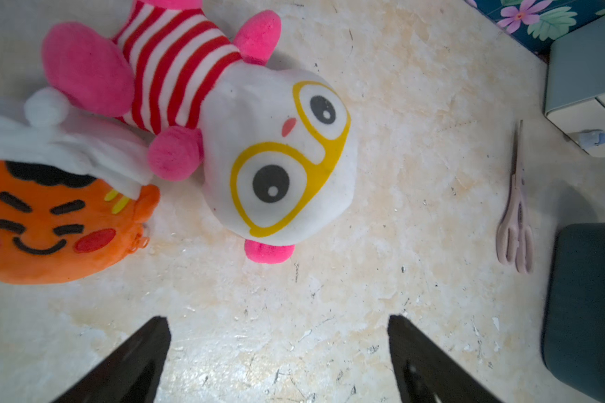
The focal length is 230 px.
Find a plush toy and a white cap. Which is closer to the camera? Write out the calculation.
Plush toy: pixel (248, 119), depth ≈ 13.2 cm
White cap: pixel (39, 130), depth ≈ 10.7 cm
Depths: 10.7 < 13.2
Answer: white cap
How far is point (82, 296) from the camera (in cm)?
16.4
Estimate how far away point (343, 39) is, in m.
0.26
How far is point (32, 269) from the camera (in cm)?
12.0
